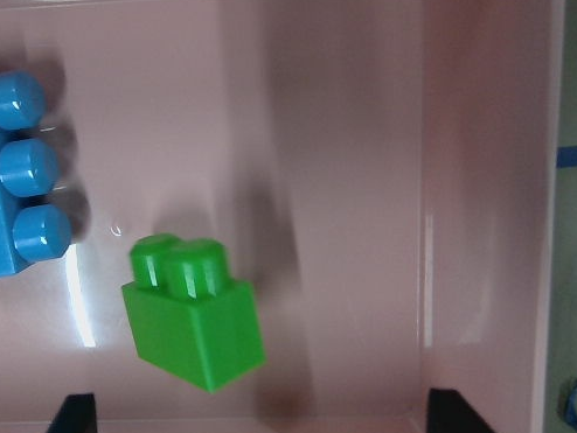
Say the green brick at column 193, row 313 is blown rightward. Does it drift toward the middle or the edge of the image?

The middle

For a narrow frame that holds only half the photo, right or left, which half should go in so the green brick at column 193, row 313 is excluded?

Right

